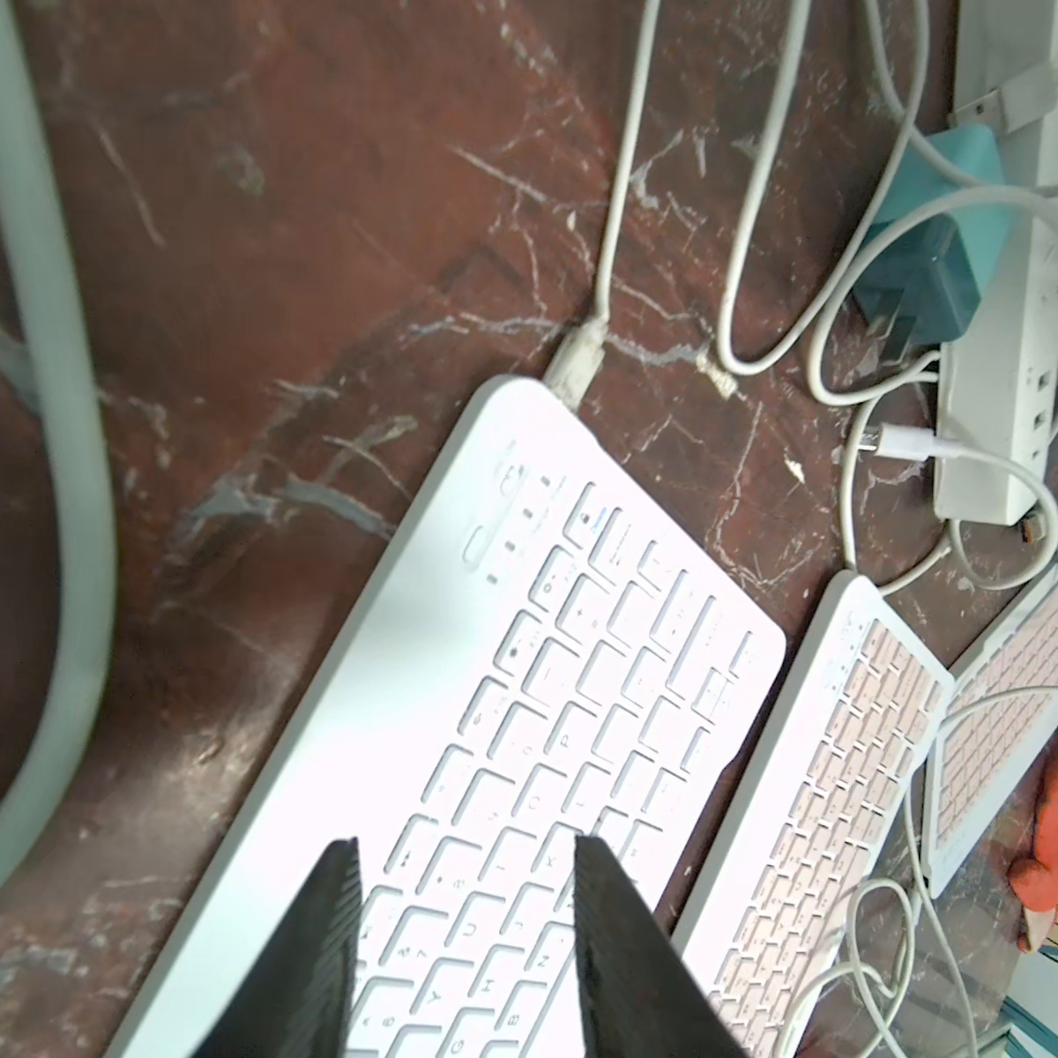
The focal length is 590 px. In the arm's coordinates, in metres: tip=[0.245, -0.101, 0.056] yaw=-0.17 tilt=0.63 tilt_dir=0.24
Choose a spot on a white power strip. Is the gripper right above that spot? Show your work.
White power strip: at (1003, 361)
Where the gripper would land: (367, 748)
Error right in the picture ≈ 0.242 m
Error up in the picture ≈ 0.075 m
Picture right, in the arm's axes = (cos(yaw), sin(yaw)) = (cos(-0.17), sin(-0.17)) = (0.986, -0.169)
Picture up, in the arm's axes = (-sin(yaw), cos(yaw)) = (0.169, 0.986)
Move = error right · picture right + error up · picture up = 0.242 · (0.986, -0.169) + 0.075 · (0.169, 0.986) = (0.251, 0.033) m
New position = tip + move = (0.245, -0.101) + (0.251, 0.033) = (0.496, -0.068) m
Distance to move = √(0.251² + 0.033²) = 0.253 m
Lined up (within 0.02 m)? 0.253 ≥ 0.02, so no
